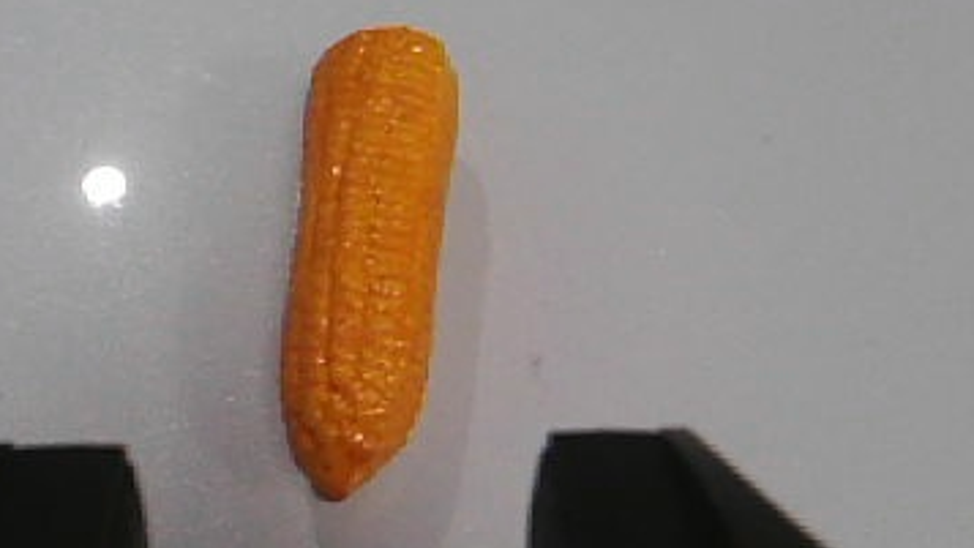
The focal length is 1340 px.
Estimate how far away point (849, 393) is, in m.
0.367
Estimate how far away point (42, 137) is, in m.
0.417
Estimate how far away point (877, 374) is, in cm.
37.0
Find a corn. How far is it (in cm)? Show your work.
Pixel: (383, 102)
Edges: (343, 496), (391, 27)
Size in the image = √((391 - 343)² + (496 - 27)²) = 471 px
True size ≈ 13.2 cm
Depth = focal length × true size / size in the image = 1340 × 13.2 / 471 = 37.6 cm
